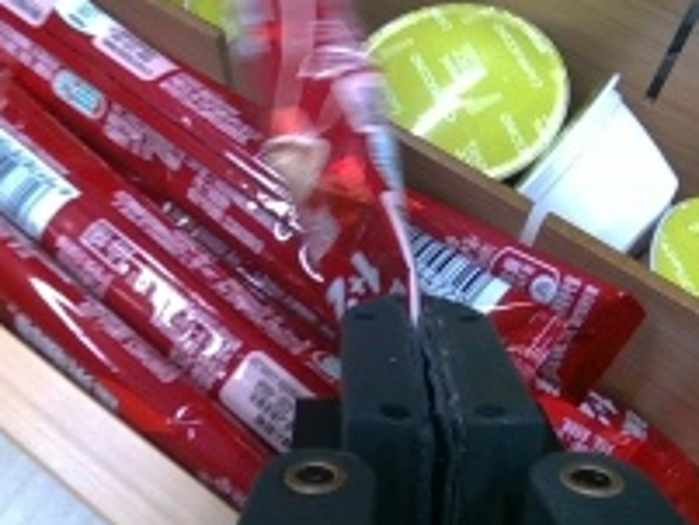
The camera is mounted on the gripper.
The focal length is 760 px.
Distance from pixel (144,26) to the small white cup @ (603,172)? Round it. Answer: ~10 cm
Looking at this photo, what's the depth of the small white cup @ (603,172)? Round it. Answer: ~16 cm
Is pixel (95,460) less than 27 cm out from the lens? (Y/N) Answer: Y
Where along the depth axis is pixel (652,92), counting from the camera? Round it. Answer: ~19 cm
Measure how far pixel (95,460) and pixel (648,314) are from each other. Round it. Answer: ~9 cm
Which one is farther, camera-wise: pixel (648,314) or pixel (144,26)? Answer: Pixel (144,26)
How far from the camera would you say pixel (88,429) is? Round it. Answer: ~11 cm
